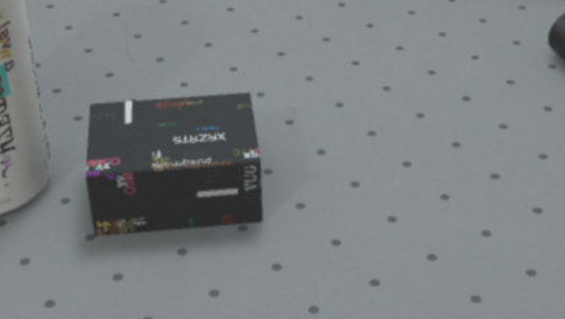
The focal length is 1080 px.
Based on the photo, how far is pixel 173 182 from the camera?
1.540 ft

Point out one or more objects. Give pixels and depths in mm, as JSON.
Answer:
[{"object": "box", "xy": [173, 164], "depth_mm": 466}]

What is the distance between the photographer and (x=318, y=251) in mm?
473

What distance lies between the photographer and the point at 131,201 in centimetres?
47.3

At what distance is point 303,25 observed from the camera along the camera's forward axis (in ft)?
2.074

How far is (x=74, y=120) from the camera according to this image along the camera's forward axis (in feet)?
1.828

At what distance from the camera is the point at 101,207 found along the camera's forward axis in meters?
0.473
